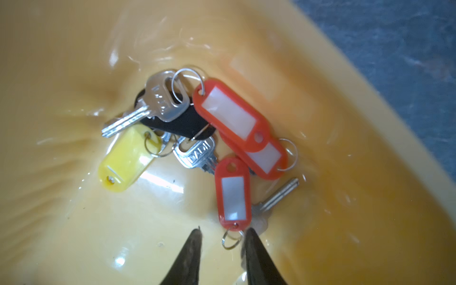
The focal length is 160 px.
I need to line up with the yellow tag at pixel (125, 162). How far sideways, in inches? Answer: 2.4 inches left
pointing line of jaws within 0.89 inches of the labelled red tag at pixel (268, 159)
Answer yes or no. Answer: no
Find: distance between gripper tips and the red-tagged key at pixel (231, 169). [inches] Answer: 1.4 inches
Tell me whether the jaws would still fall short of the yellow tag at pixel (125, 162) once pushed 1.7 inches along their axis. Answer yes or no. Answer: no
To point my fingers straight at the yellow tag at pixel (125, 162), up or down in my image? Answer: up
